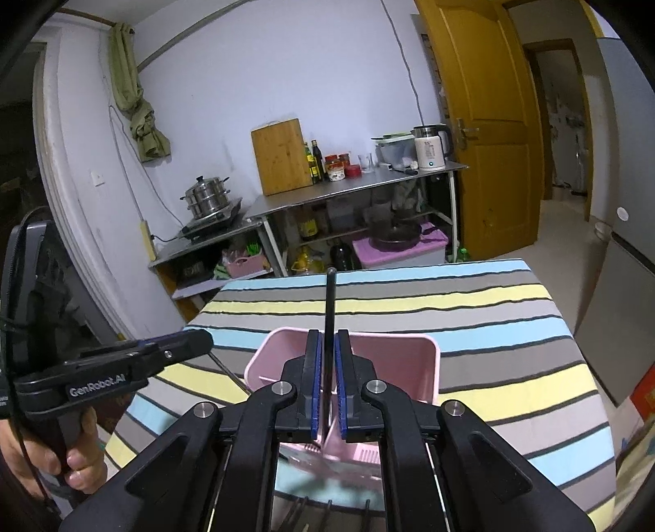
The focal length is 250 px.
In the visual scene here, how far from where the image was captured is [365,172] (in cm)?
139.7

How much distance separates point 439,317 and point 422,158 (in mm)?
1044

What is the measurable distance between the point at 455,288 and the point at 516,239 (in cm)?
161.5

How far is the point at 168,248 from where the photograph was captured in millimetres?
1283

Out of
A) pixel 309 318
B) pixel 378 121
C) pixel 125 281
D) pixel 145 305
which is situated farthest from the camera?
pixel 378 121

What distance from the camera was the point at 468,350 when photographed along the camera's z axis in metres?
0.288

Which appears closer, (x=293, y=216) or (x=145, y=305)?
(x=145, y=305)

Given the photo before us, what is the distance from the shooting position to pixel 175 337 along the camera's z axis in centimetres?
14.3

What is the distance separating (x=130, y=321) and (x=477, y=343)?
1424 mm

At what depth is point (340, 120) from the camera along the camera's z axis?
1346 mm

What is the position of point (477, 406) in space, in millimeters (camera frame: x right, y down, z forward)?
(173, 150, 220)

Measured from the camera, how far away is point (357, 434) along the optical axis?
66 millimetres

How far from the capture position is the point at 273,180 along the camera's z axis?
146.0 cm

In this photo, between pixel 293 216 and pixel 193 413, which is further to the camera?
pixel 293 216

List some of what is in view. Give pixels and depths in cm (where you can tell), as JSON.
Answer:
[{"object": "pink holder", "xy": [434, 368], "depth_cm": 15.2}, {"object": "black chopstick", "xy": [329, 311]}, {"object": "thin rod", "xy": [226, 369]}]

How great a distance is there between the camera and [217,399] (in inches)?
12.69

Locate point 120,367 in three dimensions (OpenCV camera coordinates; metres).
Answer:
(-0.093, 0.042, 0.080)

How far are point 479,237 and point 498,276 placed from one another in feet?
4.097
